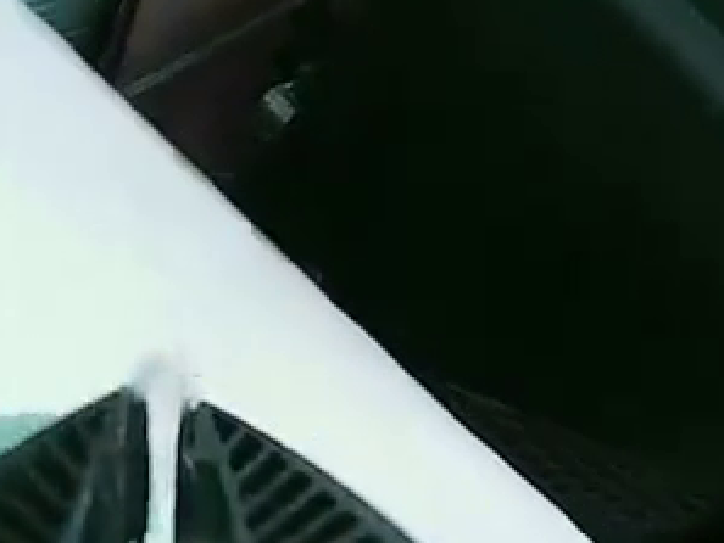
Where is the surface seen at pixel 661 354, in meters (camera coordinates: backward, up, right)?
(-0.632, -0.046, 0.164)

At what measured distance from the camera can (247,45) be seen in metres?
1.428

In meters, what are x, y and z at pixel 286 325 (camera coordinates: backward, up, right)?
(-0.491, -0.024, -0.034)

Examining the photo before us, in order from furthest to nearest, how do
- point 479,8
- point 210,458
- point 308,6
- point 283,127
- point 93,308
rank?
point 308,6
point 283,127
point 479,8
point 93,308
point 210,458

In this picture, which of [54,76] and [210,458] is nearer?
[210,458]

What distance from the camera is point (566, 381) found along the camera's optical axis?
0.681 meters

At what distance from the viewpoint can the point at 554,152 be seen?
1.942ft

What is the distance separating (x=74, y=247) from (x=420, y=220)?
0.993 ft

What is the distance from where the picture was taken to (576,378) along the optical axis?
0.675 meters

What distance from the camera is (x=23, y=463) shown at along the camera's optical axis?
11.7 centimetres

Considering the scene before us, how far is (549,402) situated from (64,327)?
14.06 inches

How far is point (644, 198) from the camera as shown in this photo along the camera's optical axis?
56.6 centimetres

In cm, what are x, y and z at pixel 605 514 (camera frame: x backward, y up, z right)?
(-68.8, -14.7, 14.6)

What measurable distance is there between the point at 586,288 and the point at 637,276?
3.7 cm

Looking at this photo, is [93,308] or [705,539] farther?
[705,539]

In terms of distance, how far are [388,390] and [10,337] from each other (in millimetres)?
171

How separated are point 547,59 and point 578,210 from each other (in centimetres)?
9.2

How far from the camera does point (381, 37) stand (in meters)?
0.693

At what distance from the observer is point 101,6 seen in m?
1.238

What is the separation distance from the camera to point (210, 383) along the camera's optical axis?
449 millimetres

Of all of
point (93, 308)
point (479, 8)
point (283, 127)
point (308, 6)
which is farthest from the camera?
point (308, 6)

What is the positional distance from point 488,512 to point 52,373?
19.4cm

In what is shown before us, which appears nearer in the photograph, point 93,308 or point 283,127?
point 93,308
